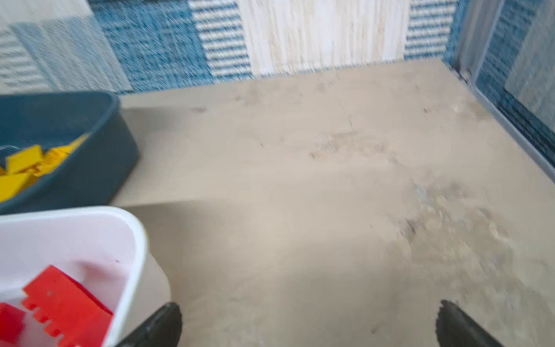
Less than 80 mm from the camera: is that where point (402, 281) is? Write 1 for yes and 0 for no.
0
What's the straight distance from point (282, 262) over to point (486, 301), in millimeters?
148
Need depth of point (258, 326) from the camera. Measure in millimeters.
182
